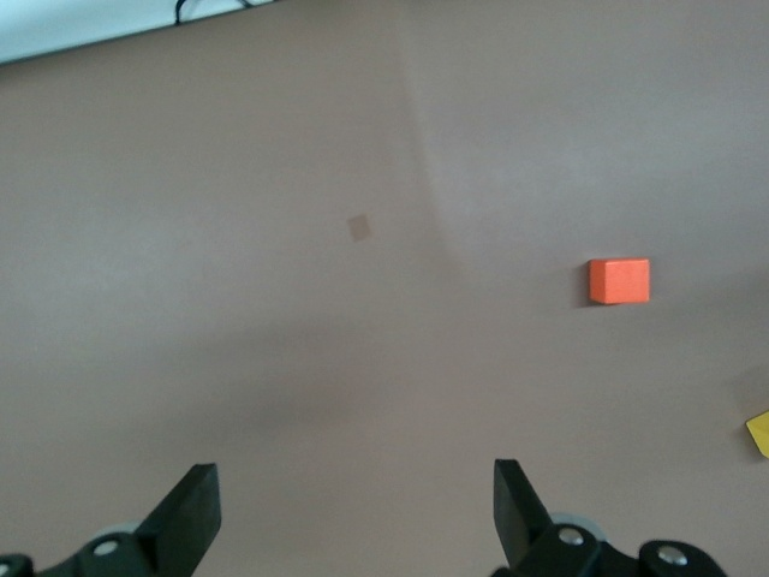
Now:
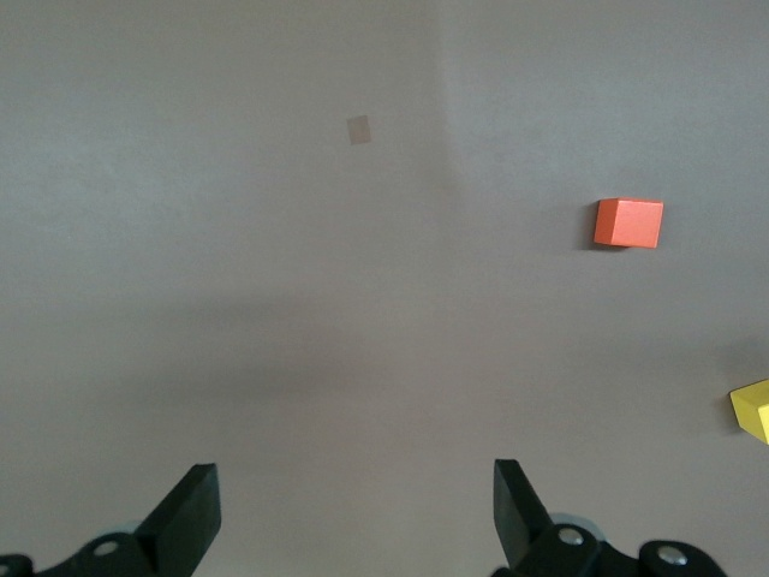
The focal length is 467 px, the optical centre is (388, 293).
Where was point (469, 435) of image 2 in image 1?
hidden
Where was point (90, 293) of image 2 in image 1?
[133, 405]
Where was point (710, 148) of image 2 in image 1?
[683, 200]
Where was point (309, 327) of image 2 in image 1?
[337, 411]
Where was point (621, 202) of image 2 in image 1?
[609, 264]
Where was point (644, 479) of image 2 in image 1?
[677, 516]
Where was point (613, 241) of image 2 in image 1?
[607, 298]
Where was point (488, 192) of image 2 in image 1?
[485, 267]
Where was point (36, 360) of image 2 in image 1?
[89, 472]
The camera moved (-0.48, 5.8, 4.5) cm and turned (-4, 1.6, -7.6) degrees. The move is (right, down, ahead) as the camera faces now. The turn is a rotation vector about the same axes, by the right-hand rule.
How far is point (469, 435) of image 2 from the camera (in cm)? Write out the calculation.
Match in image 1: hidden, so can't triangulate
Depth ≈ 57.9 cm
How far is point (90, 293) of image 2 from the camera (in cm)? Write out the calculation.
Match in image 1: (133, 405)
Lens distortion: small
With the camera's turn undone = (133, 405) rotated by (4, -1.6, 7.6) degrees = (108, 337)
Disparity in y = 337 − 293 = 44 px
Pixels from centre = 337 − 293 = 44 px
Depth = (focal length × move down − pixels from centre × move ahead) / disparity = (467 × 5.8 − 44 × 4.5) / 44 = (2708.6 − 198) / 44 = 2510.6 / 44 = 57.1 cm
